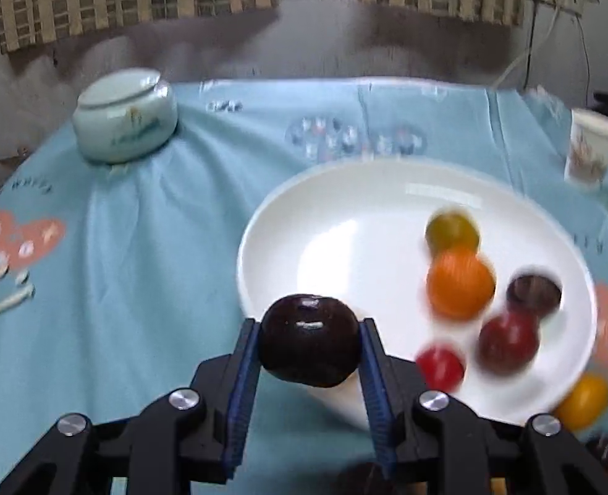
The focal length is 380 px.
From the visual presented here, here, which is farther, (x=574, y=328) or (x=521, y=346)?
(x=574, y=328)

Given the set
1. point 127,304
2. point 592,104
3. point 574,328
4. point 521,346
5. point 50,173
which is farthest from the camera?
point 592,104

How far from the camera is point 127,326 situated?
0.238 metres

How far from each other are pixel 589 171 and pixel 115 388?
1.664ft

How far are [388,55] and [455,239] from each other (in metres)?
0.903

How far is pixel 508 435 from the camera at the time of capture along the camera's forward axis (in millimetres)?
72

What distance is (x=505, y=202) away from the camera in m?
0.304

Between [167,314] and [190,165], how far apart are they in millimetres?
200

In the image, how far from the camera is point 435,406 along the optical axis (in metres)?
0.076

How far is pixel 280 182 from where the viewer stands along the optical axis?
367mm

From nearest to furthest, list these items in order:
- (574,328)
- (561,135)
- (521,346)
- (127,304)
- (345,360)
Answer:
(345,360) → (521,346) → (574,328) → (127,304) → (561,135)

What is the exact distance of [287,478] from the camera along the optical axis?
170 mm

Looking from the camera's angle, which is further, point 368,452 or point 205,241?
point 205,241

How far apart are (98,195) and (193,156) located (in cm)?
11.7

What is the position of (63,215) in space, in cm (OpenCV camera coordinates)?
(-24.6, -3.1, 33.3)

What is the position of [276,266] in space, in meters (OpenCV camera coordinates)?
(-0.019, 0.013, 0.266)

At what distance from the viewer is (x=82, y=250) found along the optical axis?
28.6 cm

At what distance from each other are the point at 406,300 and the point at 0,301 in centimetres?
32.4

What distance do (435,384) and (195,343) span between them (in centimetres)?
14.7

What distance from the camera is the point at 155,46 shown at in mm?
920

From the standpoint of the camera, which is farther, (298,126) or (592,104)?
(592,104)

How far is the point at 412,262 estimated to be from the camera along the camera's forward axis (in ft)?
0.922

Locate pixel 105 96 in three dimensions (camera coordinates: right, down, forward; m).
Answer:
(-0.231, -0.171, 0.371)
